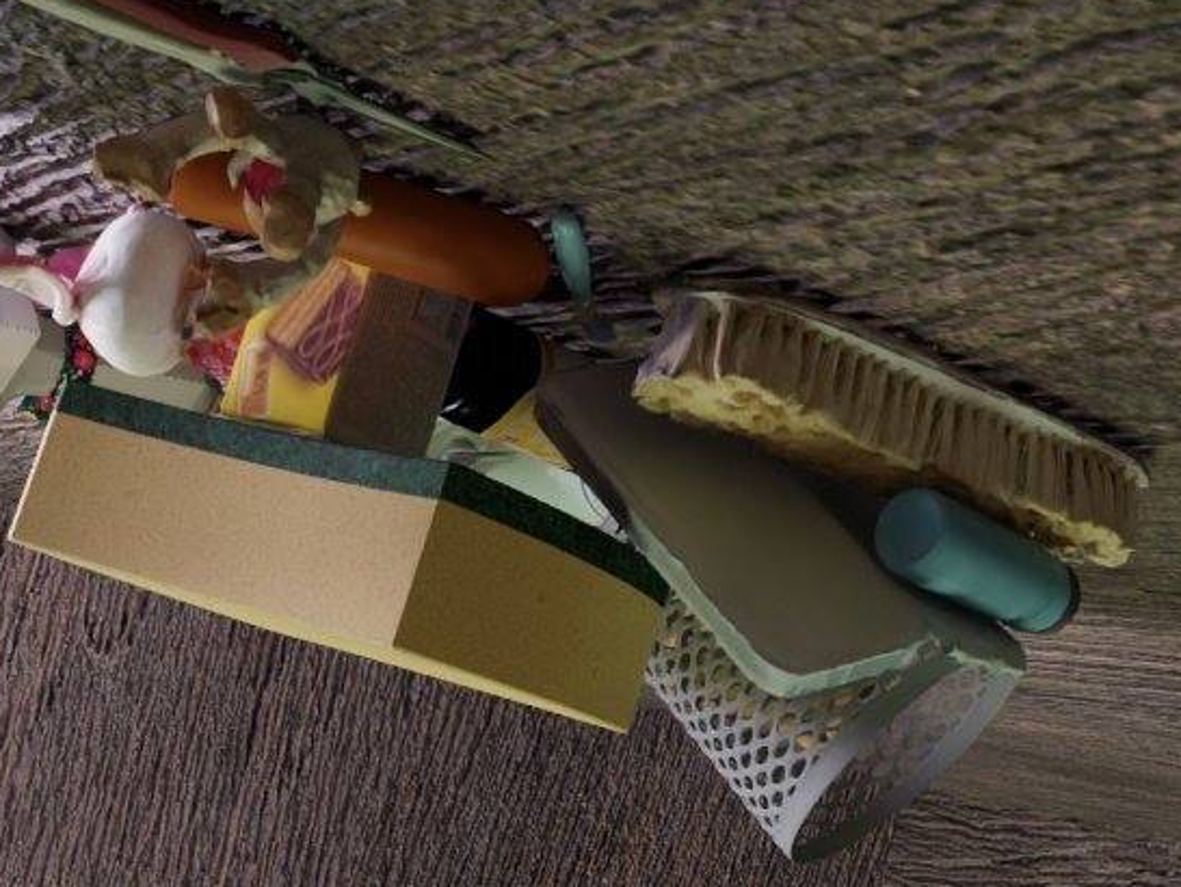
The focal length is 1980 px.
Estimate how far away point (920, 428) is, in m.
0.847
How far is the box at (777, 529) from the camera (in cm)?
90.2
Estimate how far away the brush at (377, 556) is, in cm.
89.2
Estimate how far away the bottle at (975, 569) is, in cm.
88.2
